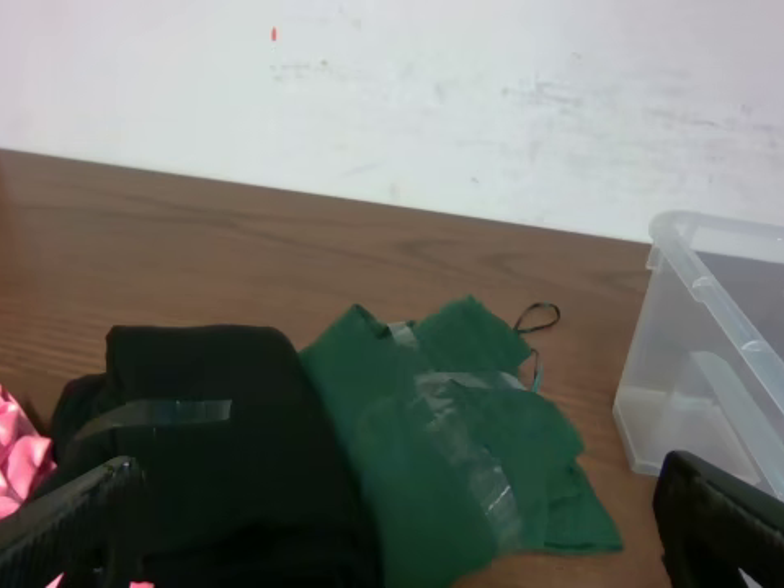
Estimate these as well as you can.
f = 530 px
- Is the black cloth @ (253, 520) closer to the image's right edge than to its left edge?
= no
- Is the pixel column number of the black cloth @ (253, 520) higher than that of the image's centre column?
= no
